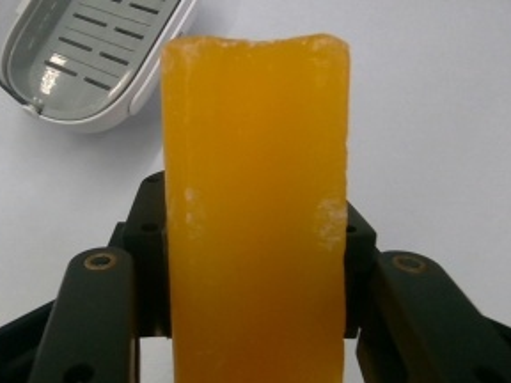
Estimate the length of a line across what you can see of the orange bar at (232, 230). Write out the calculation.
True size ≈ 3.4 cm
Edges: (167, 230), (345, 230)
Apparent size = 345 - 167 = 178 px
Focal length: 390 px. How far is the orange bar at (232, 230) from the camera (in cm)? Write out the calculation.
Distance from the camera = focal length · true size / apparent size = 390 · 3.4 / 178 = 7.4 cm
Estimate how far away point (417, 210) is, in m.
0.238
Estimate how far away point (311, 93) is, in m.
0.070
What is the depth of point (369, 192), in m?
0.239
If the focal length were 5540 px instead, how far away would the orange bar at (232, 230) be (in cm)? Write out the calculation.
Distance from the camera = focal length · true size / apparent size = 5540 · 3.4 / 178 = 105.8 cm
